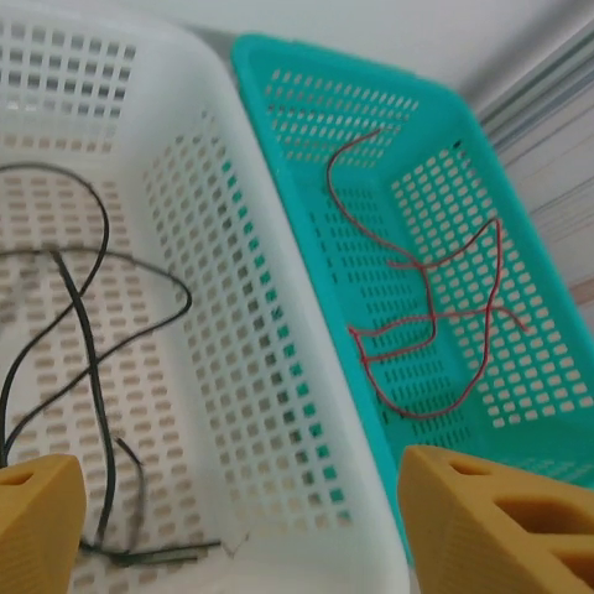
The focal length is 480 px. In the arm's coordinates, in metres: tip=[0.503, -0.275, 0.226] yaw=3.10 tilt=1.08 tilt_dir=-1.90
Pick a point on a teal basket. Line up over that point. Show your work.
Teal basket: pixel (547, 413)
Where the gripper would land: (54, 538)
Error right in the image ~ 0.356 m
Error up in the image ~ 0.101 m
Image right, in the arm's axes = (cos(yaw), sin(yaw)) = (cos(3.10), sin(3.10)) = (-0.999, 0.042)
Image up, in the arm's axes = (-sin(yaw), cos(yaw)) = (-0.042, -0.999)
Move = error right * image right + error up * image up = 0.356 * (-0.999, 0.042) + 0.101 * (-0.042, -0.999) = (-0.360, -0.086) m
Target = tip + move = (0.503, -0.275) + (-0.360, -0.086) = (0.143, -0.361) m
Length of the move = sqrt((-0.360)**2 + (-0.086)**2) = 0.370 m
Lined up to begin with (within 0.02 m)? 0.370 >= 0.02, so no
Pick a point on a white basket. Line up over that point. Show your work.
White basket: pixel (230, 402)
Where the gripper would land: (54, 538)
Error right in the image ~ 0.079 m
Error up in the image ~ 0.073 m
Image right, in the arm's axes = (cos(yaw), sin(yaw)) = (cos(3.10), sin(3.10)) = (-0.999, 0.042)
Image up, in the arm's axes = (-sin(yaw), cos(yaw)) = (-0.042, -0.999)
Move = error right * image right + error up * image up = 0.079 * (-0.999, 0.042) + 0.073 * (-0.042, -0.999) = (-0.082, -0.070) m
Target = tip + move = (0.503, -0.275) + (-0.082, -0.070) = (0.421, -0.345) m
Length of the move = sqrt((-0.082)**2 + (-0.070)**2) = 0.108 m
Lined up to begin with (within 0.02 m)? 0.108 >= 0.02, so no
